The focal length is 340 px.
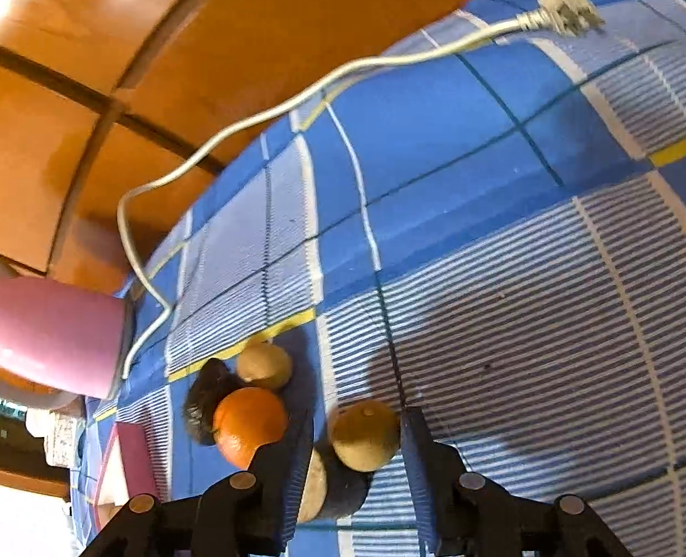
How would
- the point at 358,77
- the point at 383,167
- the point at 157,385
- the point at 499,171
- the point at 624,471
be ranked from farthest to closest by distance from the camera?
1. the point at 157,385
2. the point at 358,77
3. the point at 383,167
4. the point at 499,171
5. the point at 624,471

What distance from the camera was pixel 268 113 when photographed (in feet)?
0.863

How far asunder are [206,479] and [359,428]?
0.142m

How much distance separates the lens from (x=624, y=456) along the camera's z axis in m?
0.067

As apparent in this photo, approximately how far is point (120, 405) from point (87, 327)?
0.104 metres

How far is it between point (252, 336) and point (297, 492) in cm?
13.4

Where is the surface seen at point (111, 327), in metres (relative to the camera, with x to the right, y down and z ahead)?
(-0.292, 0.051, 0.352)

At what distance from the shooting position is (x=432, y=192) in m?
0.157

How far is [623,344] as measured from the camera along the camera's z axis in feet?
0.269

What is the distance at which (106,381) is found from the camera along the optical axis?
0.344 meters

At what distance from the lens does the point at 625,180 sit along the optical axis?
97 mm

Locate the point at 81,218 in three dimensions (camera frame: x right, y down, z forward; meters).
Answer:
(-0.368, -0.099, 0.372)

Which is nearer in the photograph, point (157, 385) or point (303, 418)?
point (303, 418)

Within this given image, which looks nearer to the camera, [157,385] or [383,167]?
[383,167]

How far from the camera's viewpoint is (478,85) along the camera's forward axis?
14.5 centimetres

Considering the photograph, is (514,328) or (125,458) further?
(125,458)

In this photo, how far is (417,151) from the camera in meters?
0.173

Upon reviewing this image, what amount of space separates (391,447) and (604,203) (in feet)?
0.413

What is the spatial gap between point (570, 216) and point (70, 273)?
657mm

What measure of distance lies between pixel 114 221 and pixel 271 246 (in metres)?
0.321

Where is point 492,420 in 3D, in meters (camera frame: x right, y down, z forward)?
(0.052, 0.048, 0.102)

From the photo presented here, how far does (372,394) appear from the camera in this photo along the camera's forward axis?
0.137 metres

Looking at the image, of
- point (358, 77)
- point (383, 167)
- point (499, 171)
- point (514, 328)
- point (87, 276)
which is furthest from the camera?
point (87, 276)
